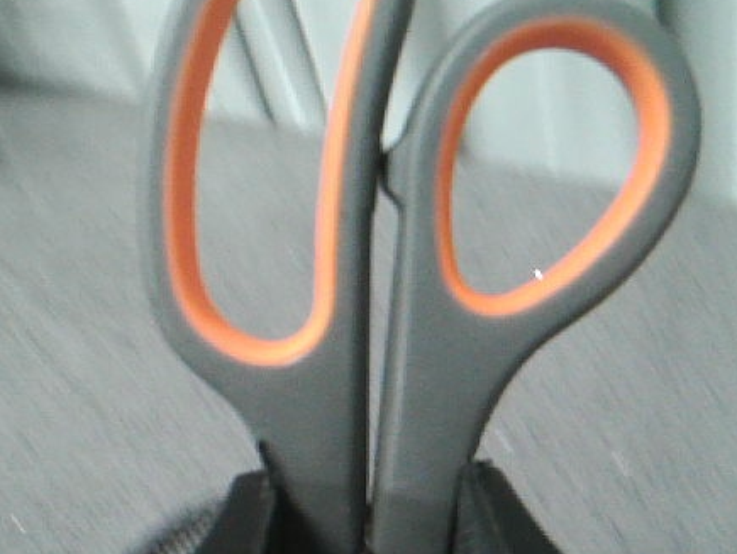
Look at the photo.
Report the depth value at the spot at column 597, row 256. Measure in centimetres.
I'd say 10.4 centimetres.
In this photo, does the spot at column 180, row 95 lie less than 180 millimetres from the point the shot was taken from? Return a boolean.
True
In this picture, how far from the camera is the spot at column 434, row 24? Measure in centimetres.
Estimated at 57.8 centimetres.
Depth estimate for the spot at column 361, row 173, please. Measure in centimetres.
The depth is 10.4 centimetres.
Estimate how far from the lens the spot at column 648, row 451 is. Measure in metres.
It's about 0.363 metres away.
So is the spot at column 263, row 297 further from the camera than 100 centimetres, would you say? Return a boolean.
False
